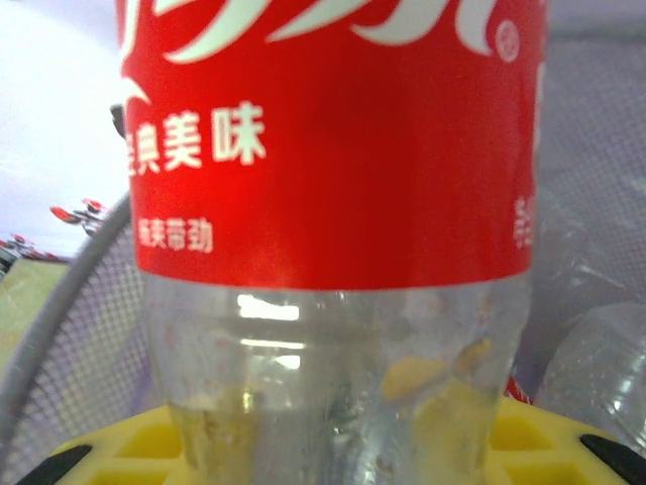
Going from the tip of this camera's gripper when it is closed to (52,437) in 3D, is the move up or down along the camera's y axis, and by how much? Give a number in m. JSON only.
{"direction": "down", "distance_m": 0.023}

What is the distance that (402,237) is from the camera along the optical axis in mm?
61

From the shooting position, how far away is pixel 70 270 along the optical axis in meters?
0.13

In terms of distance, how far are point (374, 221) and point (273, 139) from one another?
0.75 inches

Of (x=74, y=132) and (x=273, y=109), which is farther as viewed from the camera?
(x=74, y=132)

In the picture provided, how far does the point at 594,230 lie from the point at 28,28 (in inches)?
13.72

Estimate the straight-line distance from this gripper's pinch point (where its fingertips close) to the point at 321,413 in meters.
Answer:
0.03

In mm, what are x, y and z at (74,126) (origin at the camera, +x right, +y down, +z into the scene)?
(-209, -97, 323)

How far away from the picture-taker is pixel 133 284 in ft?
0.48

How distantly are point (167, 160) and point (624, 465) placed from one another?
8.1 centimetres

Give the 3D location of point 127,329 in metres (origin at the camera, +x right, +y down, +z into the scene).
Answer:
(-0.075, 0.033, 0.147)

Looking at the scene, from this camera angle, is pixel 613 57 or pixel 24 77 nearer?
pixel 613 57

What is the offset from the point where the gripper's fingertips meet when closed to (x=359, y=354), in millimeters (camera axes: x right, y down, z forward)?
(4, -18, -29)

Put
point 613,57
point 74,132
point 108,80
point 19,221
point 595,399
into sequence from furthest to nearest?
point 19,221, point 74,132, point 108,80, point 595,399, point 613,57

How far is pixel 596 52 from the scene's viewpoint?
5.24 inches

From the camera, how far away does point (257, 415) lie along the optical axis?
0.201 feet

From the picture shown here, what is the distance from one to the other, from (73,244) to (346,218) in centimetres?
58.9

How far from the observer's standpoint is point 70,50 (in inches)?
10.09

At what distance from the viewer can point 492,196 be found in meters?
0.07

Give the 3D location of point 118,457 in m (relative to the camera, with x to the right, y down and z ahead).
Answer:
(-0.032, 0.033, 0.060)

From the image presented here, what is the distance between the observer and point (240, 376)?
0.213ft

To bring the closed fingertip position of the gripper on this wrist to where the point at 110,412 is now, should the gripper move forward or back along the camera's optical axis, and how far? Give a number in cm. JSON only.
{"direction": "forward", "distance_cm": 4.5}

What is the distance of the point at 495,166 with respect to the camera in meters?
0.07

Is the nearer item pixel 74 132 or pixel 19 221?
pixel 74 132

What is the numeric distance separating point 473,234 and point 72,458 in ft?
0.24

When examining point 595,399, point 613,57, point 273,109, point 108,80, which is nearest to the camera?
point 273,109

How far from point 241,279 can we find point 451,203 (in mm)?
36
